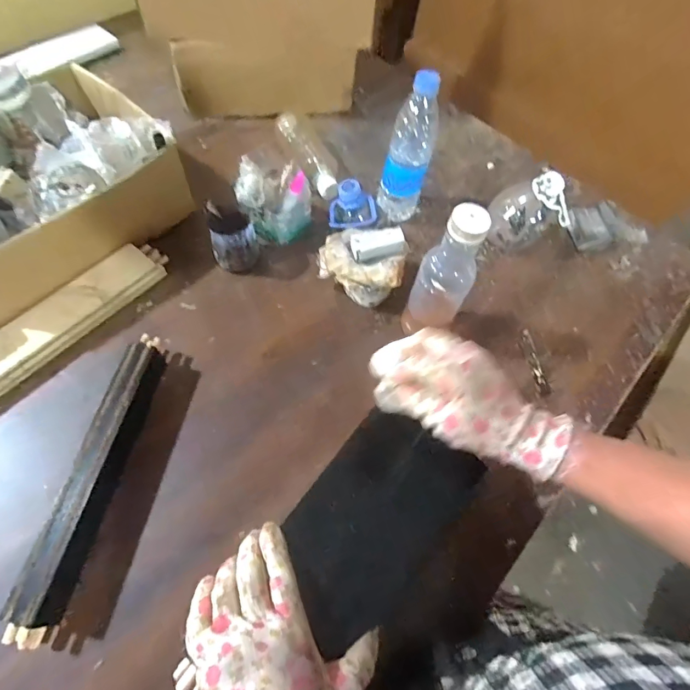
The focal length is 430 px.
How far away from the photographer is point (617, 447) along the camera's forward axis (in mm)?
325

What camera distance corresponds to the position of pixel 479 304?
0.633 meters

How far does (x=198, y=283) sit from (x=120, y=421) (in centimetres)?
22.7

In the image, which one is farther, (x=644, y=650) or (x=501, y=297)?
(x=501, y=297)

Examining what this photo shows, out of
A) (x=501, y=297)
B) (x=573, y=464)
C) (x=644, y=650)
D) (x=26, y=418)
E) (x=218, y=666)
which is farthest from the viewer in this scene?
(x=501, y=297)

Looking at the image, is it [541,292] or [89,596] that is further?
[541,292]

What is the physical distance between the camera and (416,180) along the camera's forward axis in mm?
652

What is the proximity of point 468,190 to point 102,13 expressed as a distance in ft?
3.732

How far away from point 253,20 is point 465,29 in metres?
1.243

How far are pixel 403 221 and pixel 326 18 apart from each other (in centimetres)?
33.4

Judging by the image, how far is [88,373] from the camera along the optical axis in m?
0.526

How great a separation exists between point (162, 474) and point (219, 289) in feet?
0.844

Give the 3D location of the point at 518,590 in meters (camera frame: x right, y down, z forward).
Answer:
(0.465, 0.660, 1.153)

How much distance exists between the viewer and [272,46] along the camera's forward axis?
0.690 meters

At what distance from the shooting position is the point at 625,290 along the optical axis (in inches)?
26.29

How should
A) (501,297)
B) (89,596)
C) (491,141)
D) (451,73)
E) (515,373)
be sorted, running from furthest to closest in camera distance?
(451,73), (491,141), (501,297), (515,373), (89,596)

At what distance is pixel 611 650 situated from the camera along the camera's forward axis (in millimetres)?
236

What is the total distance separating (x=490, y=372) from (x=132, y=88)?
92.3 centimetres

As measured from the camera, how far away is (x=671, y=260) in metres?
0.704

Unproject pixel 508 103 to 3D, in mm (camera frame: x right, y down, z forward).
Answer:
(698, -1032, 1835)

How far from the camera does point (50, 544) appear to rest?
39.8 centimetres

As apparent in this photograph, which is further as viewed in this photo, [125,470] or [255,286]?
[255,286]

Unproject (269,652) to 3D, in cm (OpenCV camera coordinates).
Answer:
(-5.0, 20.5, 28.5)
